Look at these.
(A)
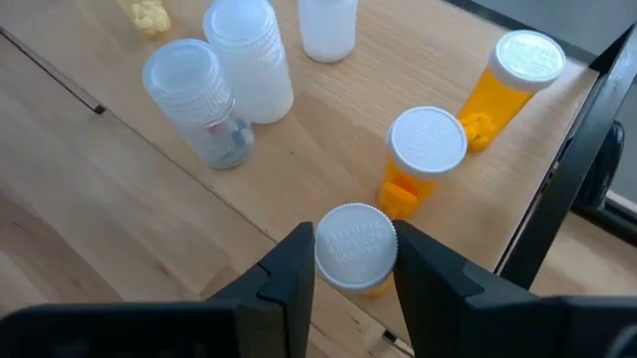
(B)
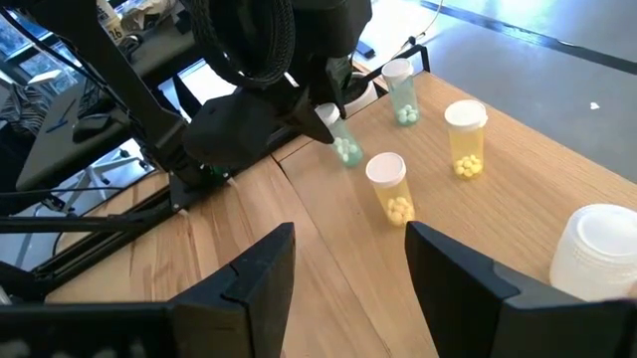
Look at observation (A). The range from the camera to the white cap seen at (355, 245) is 9 centimeters.
